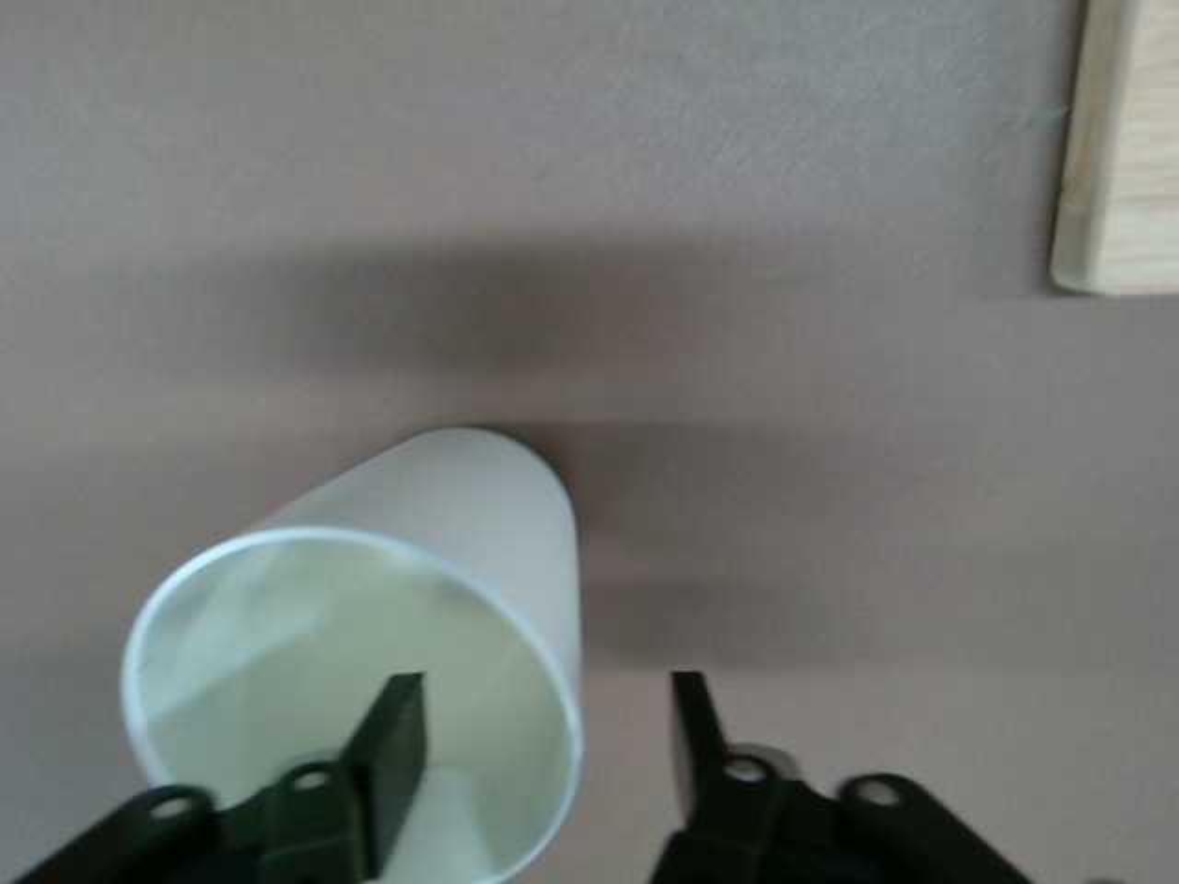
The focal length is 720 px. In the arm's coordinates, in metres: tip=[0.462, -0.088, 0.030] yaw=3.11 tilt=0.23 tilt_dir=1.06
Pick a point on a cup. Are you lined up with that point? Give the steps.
Cup: at (284, 630)
Going straight down, the gripper lands at: (547, 704)
Error right in the image ≈ -0.057 m
Error up in the image ≈ 0.020 m
Image right, in the arm's axes = (cos(yaw), sin(yaw)) = (cos(3.11), sin(3.11)) = (-1.000, 0.032)
Image up, in the arm's axes = (-sin(yaw), cos(yaw)) = (-0.032, -1.000)
Move = error right × image right + error up × image up = -0.057 × (-1.000, 0.032) + 0.020 × (-0.032, -1.000) = (0.056, -0.022) m
New position = tip + move = (0.462, -0.088) + (0.056, -0.022) = (0.518, -0.110) m
Length of the move = √(0.056² + (-0.022)²) = 0.060 m
Lined up (within 0.02 m)? 0.060 ≥ 0.02, so no
